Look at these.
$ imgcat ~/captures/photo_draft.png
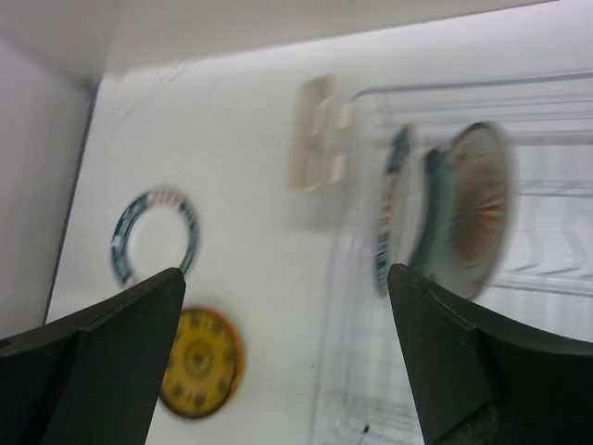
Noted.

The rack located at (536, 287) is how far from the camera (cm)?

Looks like 39.7 cm.

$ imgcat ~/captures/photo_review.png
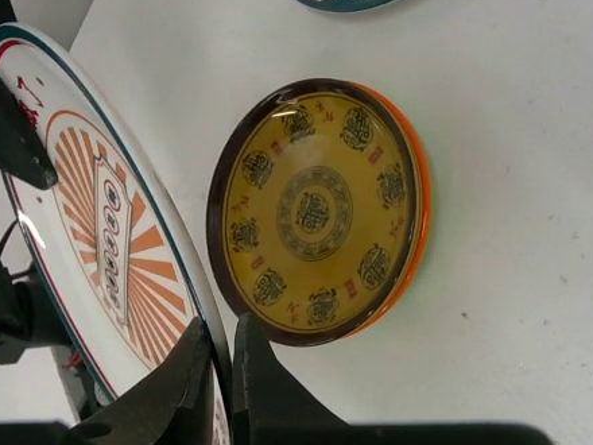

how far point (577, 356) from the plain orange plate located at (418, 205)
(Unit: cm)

It's about 9.6 cm.

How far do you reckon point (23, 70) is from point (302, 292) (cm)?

Roughly 18.8 cm in a straight line.

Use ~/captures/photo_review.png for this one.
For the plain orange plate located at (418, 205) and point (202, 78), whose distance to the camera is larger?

Point (202, 78) is farther.

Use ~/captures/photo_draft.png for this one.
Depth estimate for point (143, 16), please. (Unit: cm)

Estimated at 57.4 cm.

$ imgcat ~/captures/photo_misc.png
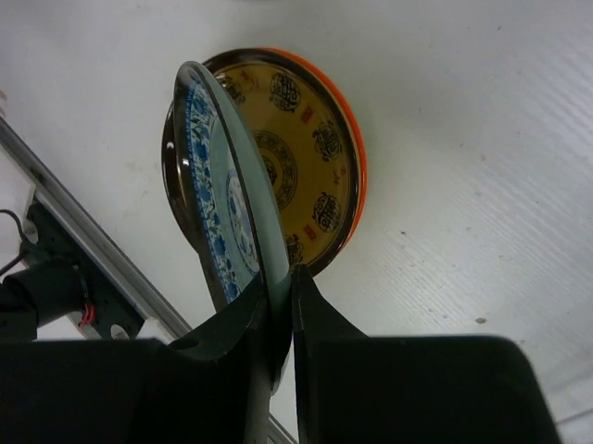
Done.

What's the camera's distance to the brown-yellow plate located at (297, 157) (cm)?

22.5 cm, roughly.

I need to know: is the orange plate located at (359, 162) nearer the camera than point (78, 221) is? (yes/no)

Yes.

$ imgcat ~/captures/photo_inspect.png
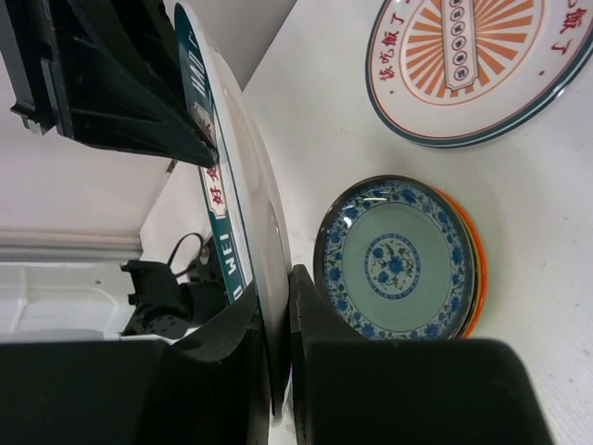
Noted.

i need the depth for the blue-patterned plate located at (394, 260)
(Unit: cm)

About 29.9 cm from the camera.

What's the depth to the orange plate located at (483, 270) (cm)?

Close to 24.7 cm.

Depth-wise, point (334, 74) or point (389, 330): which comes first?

Point (389, 330) is in front.

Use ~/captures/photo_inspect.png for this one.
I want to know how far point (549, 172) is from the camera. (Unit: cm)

Point (549, 172) sits about 24.6 cm away.

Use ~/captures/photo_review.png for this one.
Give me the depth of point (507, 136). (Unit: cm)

Approximately 27.0 cm.

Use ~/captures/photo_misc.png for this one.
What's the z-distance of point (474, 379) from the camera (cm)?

That's 3.1 cm.

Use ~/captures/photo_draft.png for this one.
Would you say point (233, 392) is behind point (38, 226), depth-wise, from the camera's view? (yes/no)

No.

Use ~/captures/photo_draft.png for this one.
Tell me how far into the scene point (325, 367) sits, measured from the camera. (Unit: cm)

It's about 46.5 cm away.

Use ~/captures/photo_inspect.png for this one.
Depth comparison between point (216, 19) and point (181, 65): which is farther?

Point (216, 19) lies farther out.

